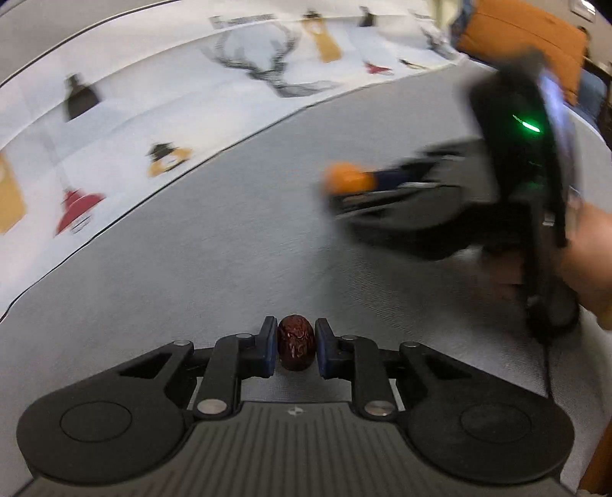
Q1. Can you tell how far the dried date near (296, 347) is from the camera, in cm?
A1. 12.8 cm.

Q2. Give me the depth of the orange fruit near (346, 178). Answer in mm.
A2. 217 mm.

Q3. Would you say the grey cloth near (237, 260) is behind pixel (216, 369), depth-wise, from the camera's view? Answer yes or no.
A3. Yes.

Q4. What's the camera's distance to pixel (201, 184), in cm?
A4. 28.2 cm.

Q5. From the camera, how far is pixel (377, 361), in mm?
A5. 84 mm.

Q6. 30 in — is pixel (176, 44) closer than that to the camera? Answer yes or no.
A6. Yes.

